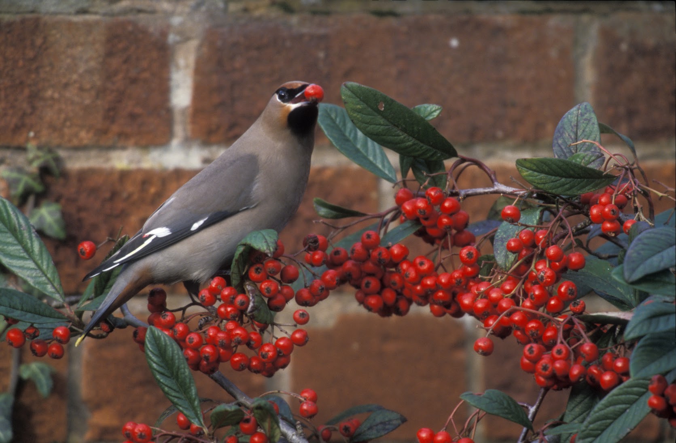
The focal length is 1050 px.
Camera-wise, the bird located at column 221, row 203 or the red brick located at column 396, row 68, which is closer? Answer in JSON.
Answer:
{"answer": "bird"}
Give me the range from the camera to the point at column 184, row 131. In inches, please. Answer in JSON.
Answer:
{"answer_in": 25.5}
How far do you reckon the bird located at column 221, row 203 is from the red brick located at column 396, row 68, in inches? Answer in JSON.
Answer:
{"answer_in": 6.7}
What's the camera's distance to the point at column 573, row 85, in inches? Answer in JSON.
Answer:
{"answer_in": 25.9}
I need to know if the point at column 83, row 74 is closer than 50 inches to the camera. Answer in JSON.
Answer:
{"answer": true}
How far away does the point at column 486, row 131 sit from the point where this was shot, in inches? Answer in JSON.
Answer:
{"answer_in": 25.7}
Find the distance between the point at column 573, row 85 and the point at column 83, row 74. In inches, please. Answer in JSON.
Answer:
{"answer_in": 11.9}
